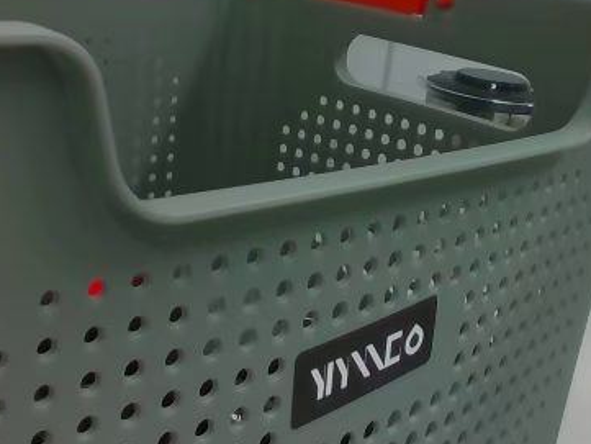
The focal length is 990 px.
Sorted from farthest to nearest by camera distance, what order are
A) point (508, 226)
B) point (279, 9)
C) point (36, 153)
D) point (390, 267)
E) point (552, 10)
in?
1. point (279, 9)
2. point (552, 10)
3. point (508, 226)
4. point (390, 267)
5. point (36, 153)

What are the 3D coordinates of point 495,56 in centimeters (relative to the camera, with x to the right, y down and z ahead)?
(8.7, -7.2, 43.1)

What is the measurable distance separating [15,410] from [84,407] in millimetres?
15

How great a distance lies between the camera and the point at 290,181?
225 millimetres

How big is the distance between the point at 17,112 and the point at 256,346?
0.09 meters

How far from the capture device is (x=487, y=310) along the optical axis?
311 millimetres

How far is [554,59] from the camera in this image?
40.8cm

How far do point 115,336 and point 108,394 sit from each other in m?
0.01

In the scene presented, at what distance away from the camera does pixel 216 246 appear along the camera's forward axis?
8.49 inches

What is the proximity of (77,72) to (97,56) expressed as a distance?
310 mm

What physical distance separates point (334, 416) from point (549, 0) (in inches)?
8.79

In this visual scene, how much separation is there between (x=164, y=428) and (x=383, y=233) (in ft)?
0.24

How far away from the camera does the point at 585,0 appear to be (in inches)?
15.56

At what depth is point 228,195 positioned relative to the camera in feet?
0.69

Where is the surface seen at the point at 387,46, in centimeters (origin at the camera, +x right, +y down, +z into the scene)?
(6.3, -12.0, 67.4)

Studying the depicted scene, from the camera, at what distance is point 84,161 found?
0.597 feet

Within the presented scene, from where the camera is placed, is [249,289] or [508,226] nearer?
[249,289]

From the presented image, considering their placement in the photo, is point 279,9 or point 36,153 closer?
point 36,153

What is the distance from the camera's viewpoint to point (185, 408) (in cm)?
22.6

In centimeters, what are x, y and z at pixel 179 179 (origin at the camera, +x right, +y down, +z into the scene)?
(-6.1, -2.3, 52.6)

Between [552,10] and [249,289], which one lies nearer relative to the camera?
[249,289]

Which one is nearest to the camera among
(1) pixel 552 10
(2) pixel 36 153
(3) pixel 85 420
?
(2) pixel 36 153

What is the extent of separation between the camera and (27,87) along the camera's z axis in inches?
6.71
